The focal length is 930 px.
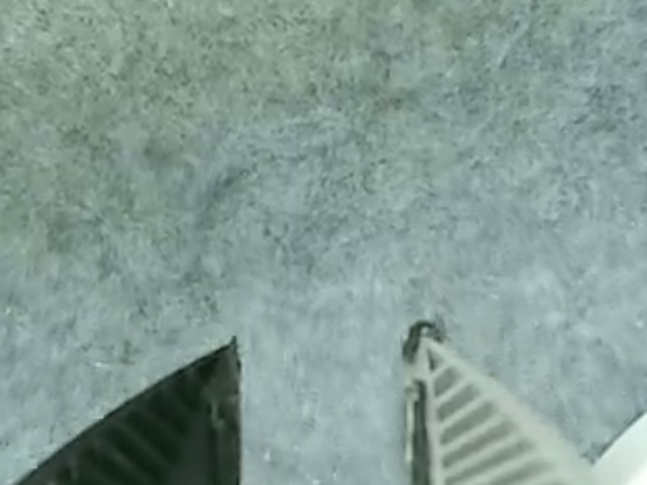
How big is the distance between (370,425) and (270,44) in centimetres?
7.6

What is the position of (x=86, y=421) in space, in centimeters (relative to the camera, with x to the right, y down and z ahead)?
(-4.8, 3.7, 18.9)

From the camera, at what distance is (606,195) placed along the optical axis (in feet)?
0.571

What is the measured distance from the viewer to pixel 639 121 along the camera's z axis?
17.2cm

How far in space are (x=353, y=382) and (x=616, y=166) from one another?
0.208ft

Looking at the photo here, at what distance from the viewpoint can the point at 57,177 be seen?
18.2 centimetres

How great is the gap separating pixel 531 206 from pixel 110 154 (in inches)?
3.19

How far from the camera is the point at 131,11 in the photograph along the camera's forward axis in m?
0.176

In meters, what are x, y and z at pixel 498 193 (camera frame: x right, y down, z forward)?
(0.032, -0.009, 0.176)

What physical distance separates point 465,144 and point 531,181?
14 mm

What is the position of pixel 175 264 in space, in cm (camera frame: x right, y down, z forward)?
(-2.9, 0.4, 18.3)

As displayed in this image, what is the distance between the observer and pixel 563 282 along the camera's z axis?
0.177 metres

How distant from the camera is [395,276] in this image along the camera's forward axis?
17.9 centimetres

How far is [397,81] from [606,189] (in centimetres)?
4.3

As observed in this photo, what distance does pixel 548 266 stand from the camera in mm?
177

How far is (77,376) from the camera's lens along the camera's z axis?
0.188 metres

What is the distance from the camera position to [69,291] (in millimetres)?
185

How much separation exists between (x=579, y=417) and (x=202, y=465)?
9.0 centimetres
